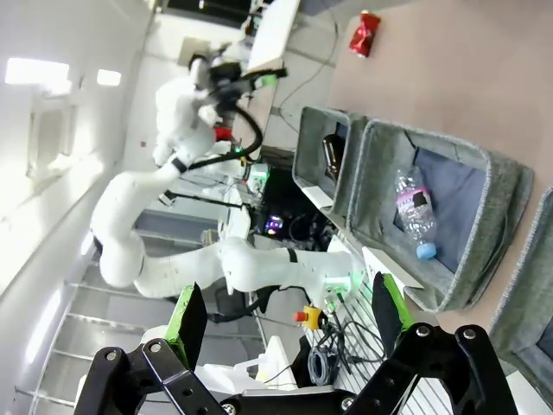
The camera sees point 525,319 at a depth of 0.9ft.
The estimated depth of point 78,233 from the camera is 11.8ft.
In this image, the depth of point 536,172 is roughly 1.0ft.
